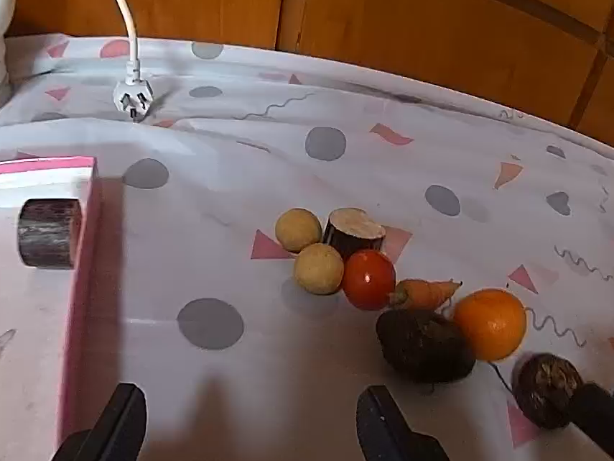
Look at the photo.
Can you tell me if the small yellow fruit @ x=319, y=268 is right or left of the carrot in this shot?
left

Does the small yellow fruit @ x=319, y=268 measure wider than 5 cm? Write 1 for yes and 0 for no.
0

